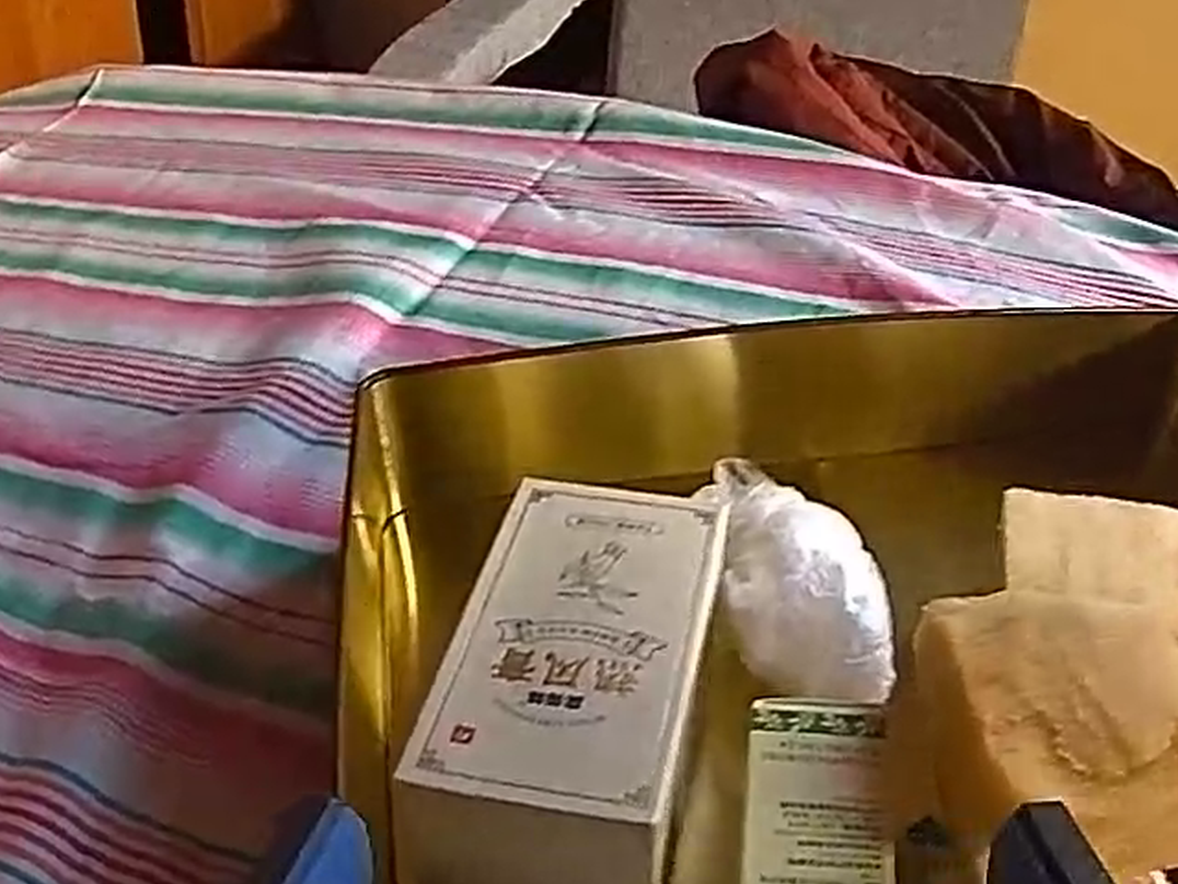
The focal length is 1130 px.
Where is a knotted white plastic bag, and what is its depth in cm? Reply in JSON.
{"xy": [803, 592], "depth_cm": 27.3}
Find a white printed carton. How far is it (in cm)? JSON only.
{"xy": [564, 702], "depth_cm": 22.3}
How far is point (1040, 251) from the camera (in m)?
0.476
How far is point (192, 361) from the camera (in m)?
0.402
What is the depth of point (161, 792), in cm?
26.0
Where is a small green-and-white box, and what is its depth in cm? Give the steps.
Position in the image: (821, 849)
Endpoints: (740, 850), (893, 850)
Size in the image = 893 - 740 = 153 px
Physical size ≈ 3.1 cm
Depth = focal length × physical size / size in the image = 1130 × 3.1 / 153 = 22.9 cm
